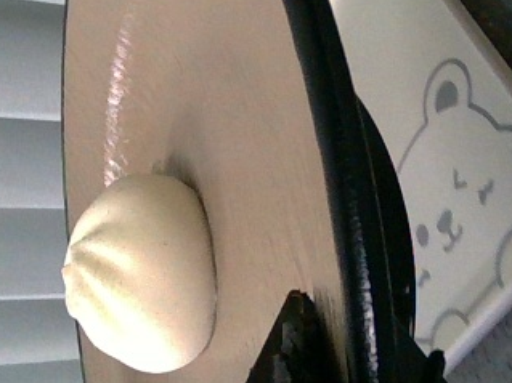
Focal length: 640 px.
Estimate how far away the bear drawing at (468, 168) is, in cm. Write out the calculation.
Real size ≈ 9.5 cm
Edges: (457, 62), (483, 302)
Size in pixels = √((483 - 457)² + (302 - 62)²) = 241 px
Distance = focal length · real size / size in pixels = 640 · 9.5 / 241 = 25.2 cm
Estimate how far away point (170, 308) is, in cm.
16.5
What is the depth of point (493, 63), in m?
0.231
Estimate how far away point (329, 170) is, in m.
0.071
